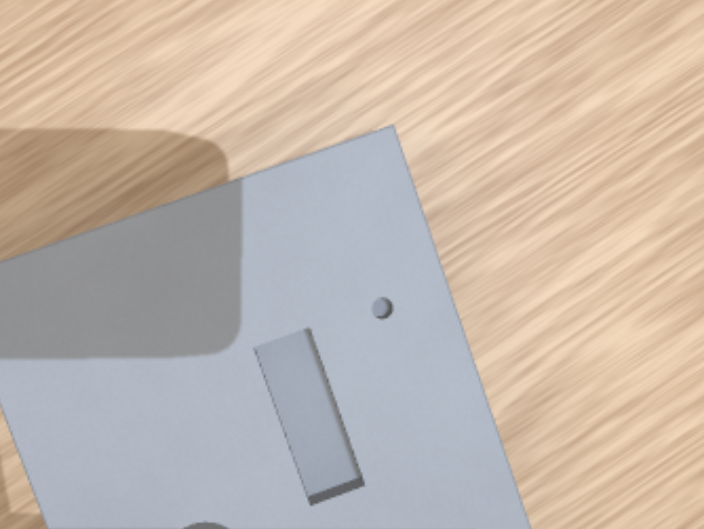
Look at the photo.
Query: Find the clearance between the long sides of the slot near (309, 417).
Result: 1.2 cm
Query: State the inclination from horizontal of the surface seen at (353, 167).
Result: 0 degrees
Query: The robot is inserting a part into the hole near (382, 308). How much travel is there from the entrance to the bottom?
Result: 0.5 cm
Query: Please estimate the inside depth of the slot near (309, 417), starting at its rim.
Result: 0.7 cm
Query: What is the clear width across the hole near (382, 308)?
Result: 0.4 cm
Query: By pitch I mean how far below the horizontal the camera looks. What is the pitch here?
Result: 83 degrees
